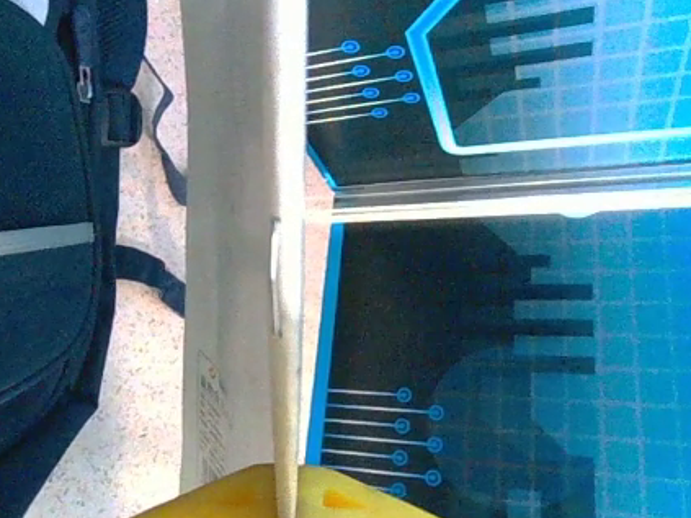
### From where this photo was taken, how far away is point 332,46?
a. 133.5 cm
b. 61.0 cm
b. 61.0 cm

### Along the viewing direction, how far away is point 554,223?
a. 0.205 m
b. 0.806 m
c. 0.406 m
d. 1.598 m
b. 0.806 m

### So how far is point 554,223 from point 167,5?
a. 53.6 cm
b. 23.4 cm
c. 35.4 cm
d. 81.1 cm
a. 53.6 cm

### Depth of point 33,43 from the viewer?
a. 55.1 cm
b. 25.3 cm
b. 25.3 cm

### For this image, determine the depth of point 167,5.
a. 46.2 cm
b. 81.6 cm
a. 46.2 cm

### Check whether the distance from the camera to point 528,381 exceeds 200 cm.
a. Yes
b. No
b. No

